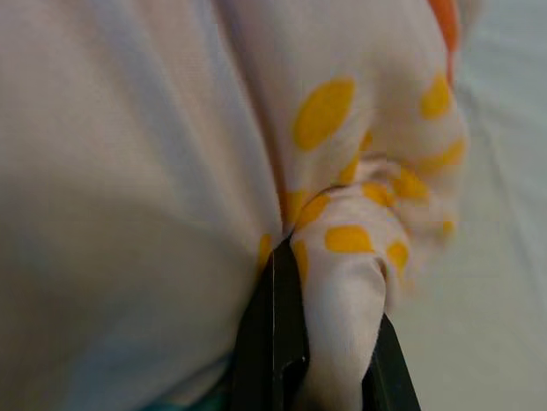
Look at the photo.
Input: Depth reading at the surface at (491, 109)? Tell me briefly.
Output: Seen from the camera, the surface at (491, 109) lies at a depth of 29.3 cm.
Input: Depth reading at the surface at (239, 154)? Tell me briefly.
Output: Seen from the camera, the surface at (239, 154) lies at a depth of 7.2 cm.
Input: Depth reading at the surface at (289, 79)? Tell me briefly.
Output: Seen from the camera, the surface at (289, 79) lies at a depth of 6.9 cm.
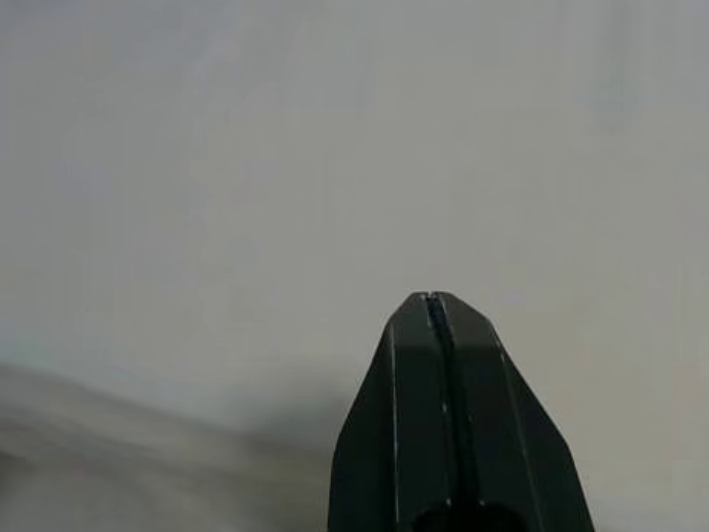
Input: Depth reading at the surface at (285, 63)? Tell me briefly.
Output: Seen from the camera, the surface at (285, 63) lies at a depth of 47.9 cm.
Input: Depth reading at the surface at (426, 174)? Tell me briefly.
Output: Seen from the camera, the surface at (426, 174) lies at a depth of 41.3 cm.
Input: Depth reading at the surface at (166, 259)? Tell me briefly.
Output: Seen from the camera, the surface at (166, 259) lies at a depth of 40.2 cm.
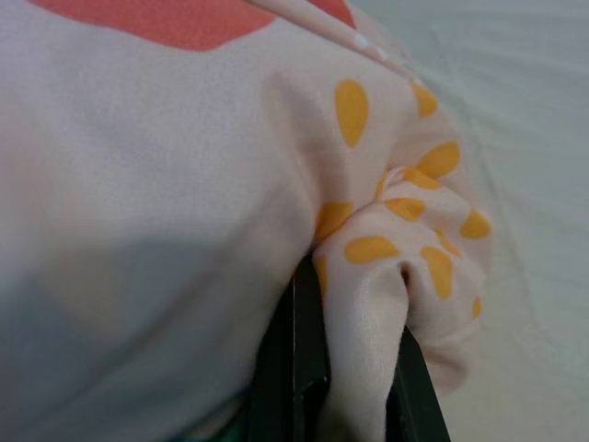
Input: Depth reading at the surface at (408, 255)? Tell me briefly.
Output: Seen from the camera, the surface at (408, 255) lies at a depth of 7.7 cm.
Input: Depth reading at the surface at (444, 46)? Tell me briefly.
Output: Seen from the camera, the surface at (444, 46) lies at a depth of 42.4 cm.
Input: Depth reading at the surface at (167, 232)? Tell me briefly.
Output: Seen from the camera, the surface at (167, 232) lies at a depth of 6.1 cm.
